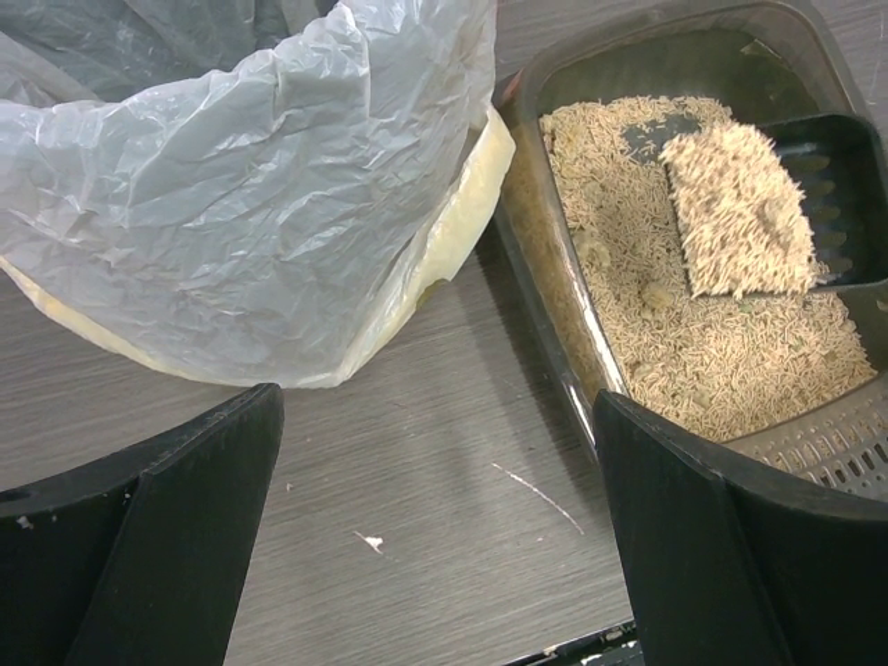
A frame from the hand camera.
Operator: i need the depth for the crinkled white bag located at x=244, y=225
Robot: 158 millimeters.
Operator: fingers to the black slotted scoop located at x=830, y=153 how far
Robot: 293 millimeters.
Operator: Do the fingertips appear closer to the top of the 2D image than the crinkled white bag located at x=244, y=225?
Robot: No.
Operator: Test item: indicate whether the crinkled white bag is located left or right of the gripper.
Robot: Left.
